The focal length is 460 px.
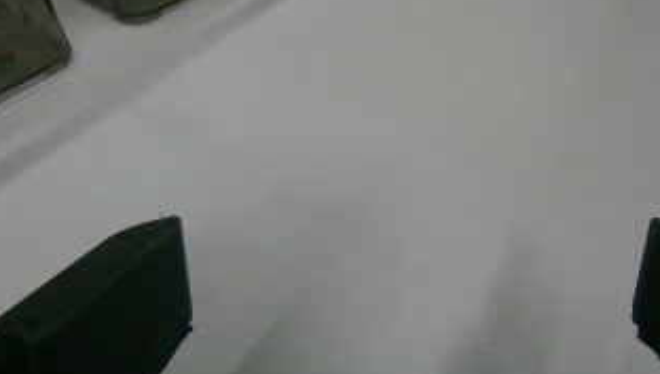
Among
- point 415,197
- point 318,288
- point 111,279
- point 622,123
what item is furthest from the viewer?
point 622,123

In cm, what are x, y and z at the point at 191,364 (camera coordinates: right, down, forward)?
(-3.4, 4.5, 11.7)

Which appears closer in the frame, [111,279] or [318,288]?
[111,279]

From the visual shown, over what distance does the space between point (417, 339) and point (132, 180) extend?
0.10 meters

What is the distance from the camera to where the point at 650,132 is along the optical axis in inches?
7.28

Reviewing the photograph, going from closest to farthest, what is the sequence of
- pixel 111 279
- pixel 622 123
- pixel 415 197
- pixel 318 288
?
pixel 111 279, pixel 318 288, pixel 415 197, pixel 622 123

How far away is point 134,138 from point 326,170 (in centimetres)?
6.6

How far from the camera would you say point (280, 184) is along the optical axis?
6.06 inches

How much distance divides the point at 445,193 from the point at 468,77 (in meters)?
0.07

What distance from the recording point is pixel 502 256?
0.14 meters

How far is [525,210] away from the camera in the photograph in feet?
0.51

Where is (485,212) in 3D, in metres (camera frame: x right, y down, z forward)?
(0.053, 0.009, 0.152)

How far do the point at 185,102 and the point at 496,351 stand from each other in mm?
136

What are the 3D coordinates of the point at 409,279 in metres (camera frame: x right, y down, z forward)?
(0.024, 0.028, 0.135)

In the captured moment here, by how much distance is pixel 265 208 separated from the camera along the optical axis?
0.484ft

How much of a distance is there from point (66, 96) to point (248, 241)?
0.299 ft

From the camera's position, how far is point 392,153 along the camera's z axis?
6.54 inches

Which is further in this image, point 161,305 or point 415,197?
point 415,197

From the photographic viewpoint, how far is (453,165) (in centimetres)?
16.5

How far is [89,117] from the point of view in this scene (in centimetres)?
16.7

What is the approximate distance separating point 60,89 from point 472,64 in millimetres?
165

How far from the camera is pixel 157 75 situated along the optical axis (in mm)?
184
